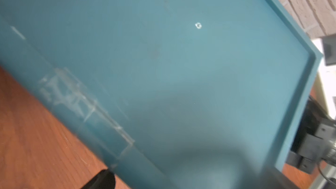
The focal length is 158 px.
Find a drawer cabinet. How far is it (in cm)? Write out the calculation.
Position in the image: (162, 36)
Edges: (15, 79), (313, 79)
Apparent span = 313 - 15 = 298 px
Physical span: about 20.4 cm
Distance = focal length * physical span / apparent span = 158 * 20.4 / 298 = 10.8 cm
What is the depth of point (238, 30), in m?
0.14
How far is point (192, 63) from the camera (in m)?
0.11
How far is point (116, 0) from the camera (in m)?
0.09
